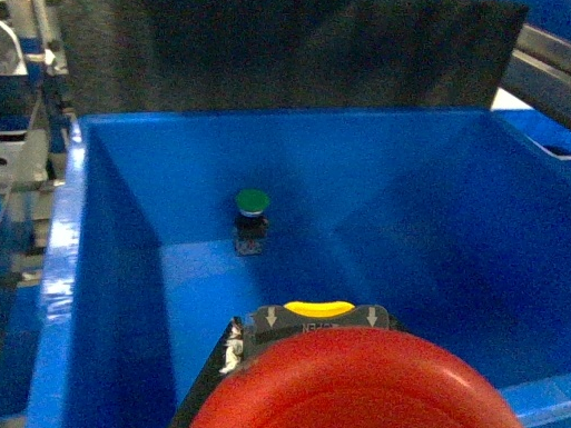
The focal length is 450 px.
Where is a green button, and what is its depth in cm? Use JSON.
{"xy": [252, 208], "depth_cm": 49.1}
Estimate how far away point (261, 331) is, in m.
0.09
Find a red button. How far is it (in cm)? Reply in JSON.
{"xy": [351, 427], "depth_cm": 6.4}
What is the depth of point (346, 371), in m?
0.07
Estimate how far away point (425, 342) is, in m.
0.09
